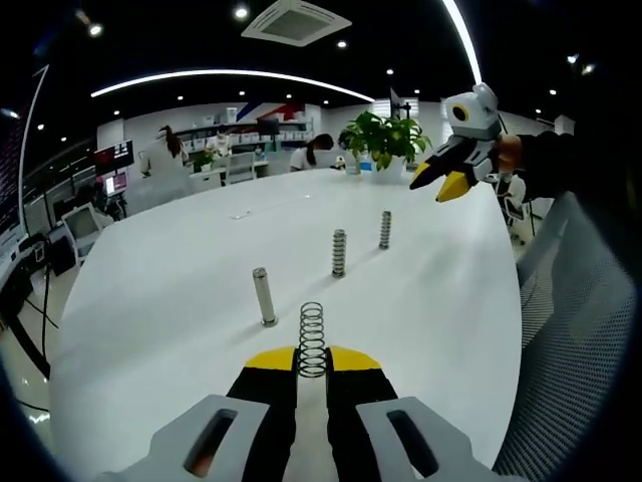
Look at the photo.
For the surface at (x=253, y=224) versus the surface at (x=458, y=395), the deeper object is the surface at (x=253, y=224).
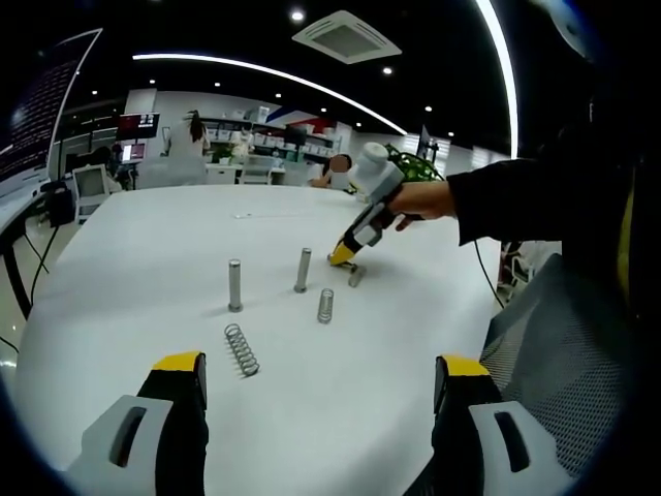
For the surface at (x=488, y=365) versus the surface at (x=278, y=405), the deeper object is the surface at (x=488, y=365).
